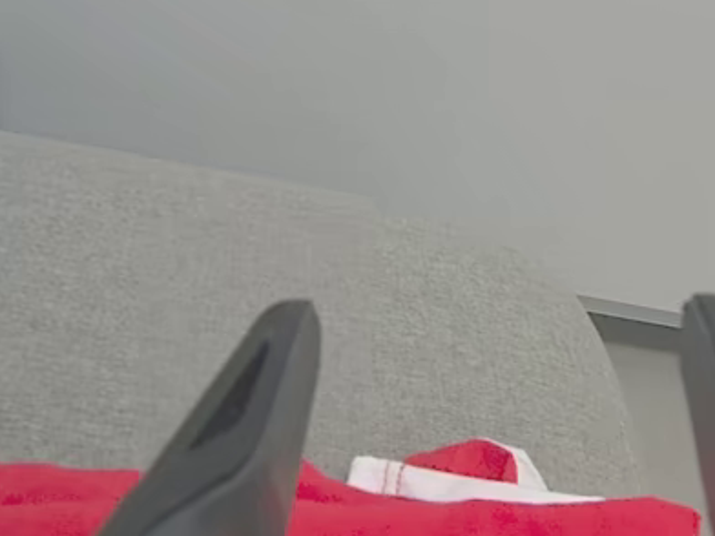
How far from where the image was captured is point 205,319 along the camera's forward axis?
336 mm

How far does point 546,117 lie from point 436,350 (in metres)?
0.42

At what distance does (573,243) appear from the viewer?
0.85m

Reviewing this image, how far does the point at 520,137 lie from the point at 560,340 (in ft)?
1.30

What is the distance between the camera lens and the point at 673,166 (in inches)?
30.33

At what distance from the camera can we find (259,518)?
88mm

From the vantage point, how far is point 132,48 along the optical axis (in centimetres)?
69.6

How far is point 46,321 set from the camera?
0.32 m

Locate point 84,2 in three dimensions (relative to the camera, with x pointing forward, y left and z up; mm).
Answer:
(667, 195, 192)

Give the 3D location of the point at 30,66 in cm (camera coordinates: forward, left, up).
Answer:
(71.2, 24.6, 15.4)

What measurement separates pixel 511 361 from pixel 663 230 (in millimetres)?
526

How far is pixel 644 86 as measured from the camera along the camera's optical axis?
705 millimetres

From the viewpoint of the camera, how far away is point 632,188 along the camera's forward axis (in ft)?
2.60

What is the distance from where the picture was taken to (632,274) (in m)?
0.88

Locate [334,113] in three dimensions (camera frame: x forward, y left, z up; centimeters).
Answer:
(73.7, 1.7, 12.5)
